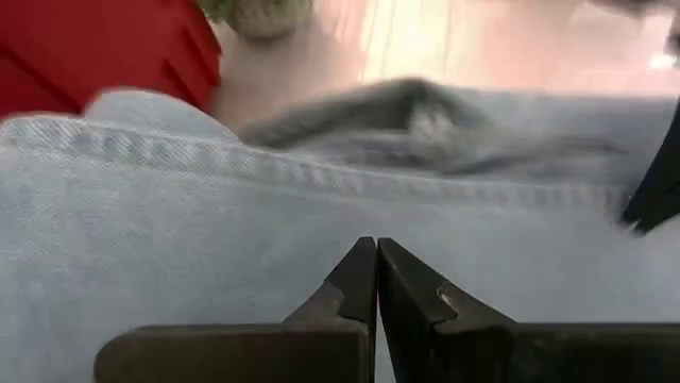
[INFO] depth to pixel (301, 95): 30 centimeters
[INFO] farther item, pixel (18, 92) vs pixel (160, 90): pixel (160, 90)
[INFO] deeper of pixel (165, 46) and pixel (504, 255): pixel (165, 46)
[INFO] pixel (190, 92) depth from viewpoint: 25 centimeters
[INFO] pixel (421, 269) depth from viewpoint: 8 centimeters
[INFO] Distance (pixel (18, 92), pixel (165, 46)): 10 centimeters
